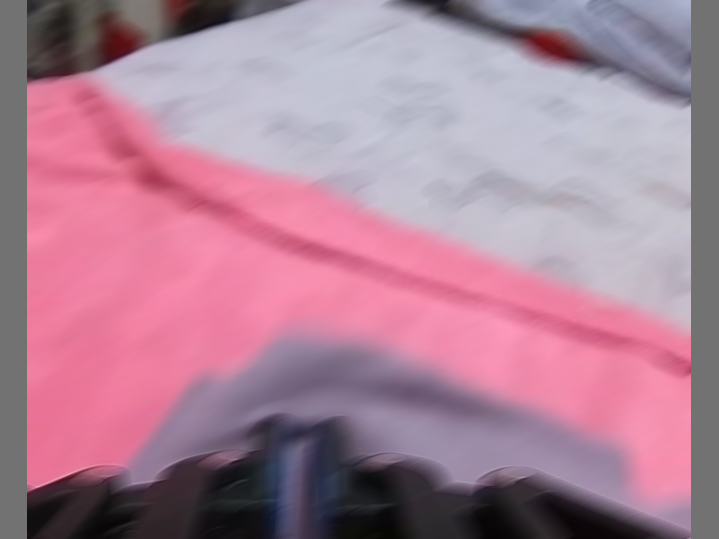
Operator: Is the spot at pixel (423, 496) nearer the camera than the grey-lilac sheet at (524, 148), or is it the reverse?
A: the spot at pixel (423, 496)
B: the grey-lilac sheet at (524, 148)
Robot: A
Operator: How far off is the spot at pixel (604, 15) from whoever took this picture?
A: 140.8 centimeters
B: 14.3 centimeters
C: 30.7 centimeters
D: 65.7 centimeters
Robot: D
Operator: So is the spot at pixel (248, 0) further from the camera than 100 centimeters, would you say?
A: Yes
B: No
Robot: B
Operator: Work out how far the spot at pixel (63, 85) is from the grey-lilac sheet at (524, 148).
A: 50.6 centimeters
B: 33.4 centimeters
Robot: B
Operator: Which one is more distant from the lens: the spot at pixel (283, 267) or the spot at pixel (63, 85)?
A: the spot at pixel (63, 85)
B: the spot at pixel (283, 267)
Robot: A
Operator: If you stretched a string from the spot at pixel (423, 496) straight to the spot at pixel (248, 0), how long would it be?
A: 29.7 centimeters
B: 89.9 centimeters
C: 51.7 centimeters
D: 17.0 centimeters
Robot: B
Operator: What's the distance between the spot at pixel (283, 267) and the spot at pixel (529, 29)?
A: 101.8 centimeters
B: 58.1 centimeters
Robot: B
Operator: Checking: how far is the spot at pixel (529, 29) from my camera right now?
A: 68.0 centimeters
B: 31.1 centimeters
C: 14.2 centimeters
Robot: A
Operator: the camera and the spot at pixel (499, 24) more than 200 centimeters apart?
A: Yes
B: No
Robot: B
